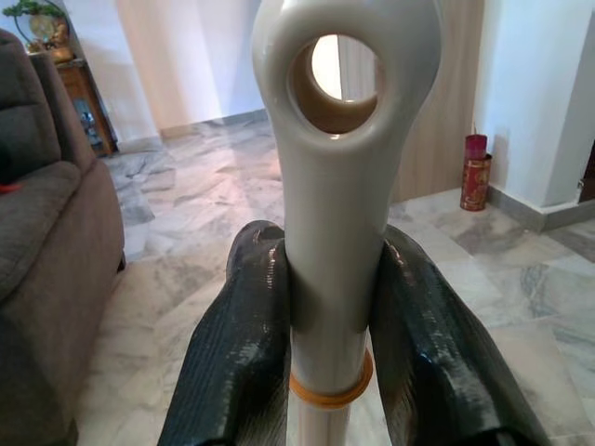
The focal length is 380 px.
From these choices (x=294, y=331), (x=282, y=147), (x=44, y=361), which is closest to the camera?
(x=282, y=147)

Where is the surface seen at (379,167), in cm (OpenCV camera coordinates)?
(1.4, -0.9, 6.5)

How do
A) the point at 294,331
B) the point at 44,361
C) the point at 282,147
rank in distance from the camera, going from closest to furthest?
the point at 282,147 → the point at 294,331 → the point at 44,361

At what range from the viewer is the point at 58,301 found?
90.3cm

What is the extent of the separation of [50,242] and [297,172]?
1.039 meters

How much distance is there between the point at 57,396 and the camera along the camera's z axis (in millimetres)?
860

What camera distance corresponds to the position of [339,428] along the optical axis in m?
0.122

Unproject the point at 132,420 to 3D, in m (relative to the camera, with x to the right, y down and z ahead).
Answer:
(-0.428, 0.508, 0.966)

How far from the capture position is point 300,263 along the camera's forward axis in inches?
3.03

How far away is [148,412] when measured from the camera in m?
0.980

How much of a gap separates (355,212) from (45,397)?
41.17 inches

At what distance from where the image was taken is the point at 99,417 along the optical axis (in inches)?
38.90

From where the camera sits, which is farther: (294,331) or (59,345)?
(59,345)

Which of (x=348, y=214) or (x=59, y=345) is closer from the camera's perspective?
(x=348, y=214)

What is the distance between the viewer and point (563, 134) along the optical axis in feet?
4.036

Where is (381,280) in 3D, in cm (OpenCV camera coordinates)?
(1.8, 1.3, 8.2)

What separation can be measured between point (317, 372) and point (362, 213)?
49 millimetres

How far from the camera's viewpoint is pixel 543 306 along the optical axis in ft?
3.629

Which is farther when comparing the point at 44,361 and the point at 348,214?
the point at 44,361

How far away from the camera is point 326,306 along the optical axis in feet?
0.265

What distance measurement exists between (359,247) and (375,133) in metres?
0.023

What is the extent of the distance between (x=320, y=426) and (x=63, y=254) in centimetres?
102.9
